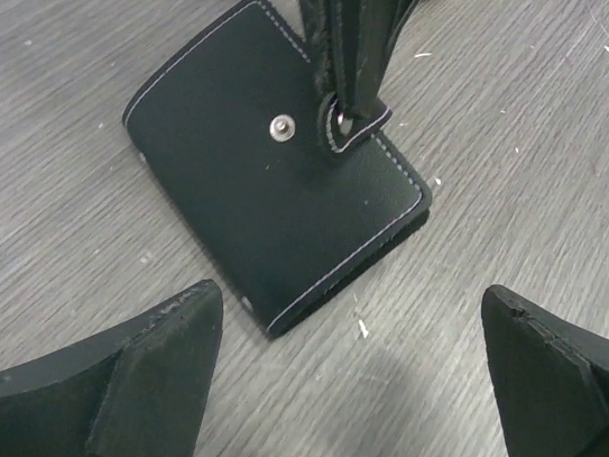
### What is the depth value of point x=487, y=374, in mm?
Approx. 182 millimetres.

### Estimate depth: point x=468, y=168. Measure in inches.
Approx. 8.8 inches.

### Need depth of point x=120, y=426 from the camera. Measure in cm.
Approx. 9.0 centimetres.

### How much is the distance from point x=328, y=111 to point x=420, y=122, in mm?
Approx. 107 millimetres.

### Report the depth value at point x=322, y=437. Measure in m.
Approx. 0.167 metres.

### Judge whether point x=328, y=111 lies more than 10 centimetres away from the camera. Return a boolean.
True

